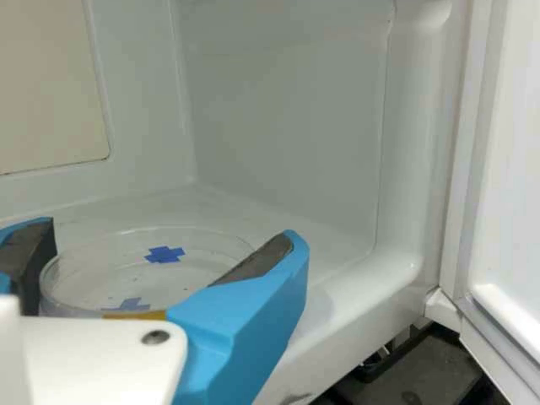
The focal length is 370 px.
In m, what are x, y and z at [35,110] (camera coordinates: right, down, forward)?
(-0.211, -0.081, 0.330)

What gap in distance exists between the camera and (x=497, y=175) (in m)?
0.16

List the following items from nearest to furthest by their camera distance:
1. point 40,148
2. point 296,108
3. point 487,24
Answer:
point 487,24 → point 296,108 → point 40,148

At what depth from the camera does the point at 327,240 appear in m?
0.24

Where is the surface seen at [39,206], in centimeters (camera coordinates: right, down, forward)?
(-21.5, 0.4, 34.1)

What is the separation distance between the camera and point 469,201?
174 millimetres

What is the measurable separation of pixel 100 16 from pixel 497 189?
35.1cm

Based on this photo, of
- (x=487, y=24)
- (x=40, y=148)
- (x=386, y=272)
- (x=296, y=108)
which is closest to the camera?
(x=487, y=24)

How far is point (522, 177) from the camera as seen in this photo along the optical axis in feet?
0.47

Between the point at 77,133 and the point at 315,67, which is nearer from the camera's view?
the point at 315,67

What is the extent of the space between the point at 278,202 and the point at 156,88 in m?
0.19

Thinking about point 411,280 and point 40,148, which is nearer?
point 411,280

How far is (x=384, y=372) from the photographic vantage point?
7.71 inches

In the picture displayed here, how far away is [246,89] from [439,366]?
236 mm

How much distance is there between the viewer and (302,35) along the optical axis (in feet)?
0.79

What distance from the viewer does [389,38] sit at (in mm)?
190

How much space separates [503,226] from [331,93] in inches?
4.94

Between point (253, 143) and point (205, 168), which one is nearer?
point (253, 143)

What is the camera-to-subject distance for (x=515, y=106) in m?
0.14

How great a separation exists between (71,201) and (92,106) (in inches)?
3.65

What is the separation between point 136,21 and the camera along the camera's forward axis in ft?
1.16

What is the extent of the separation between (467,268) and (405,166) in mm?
60

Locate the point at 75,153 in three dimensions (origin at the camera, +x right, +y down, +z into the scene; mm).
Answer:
(-189, -46, 355)
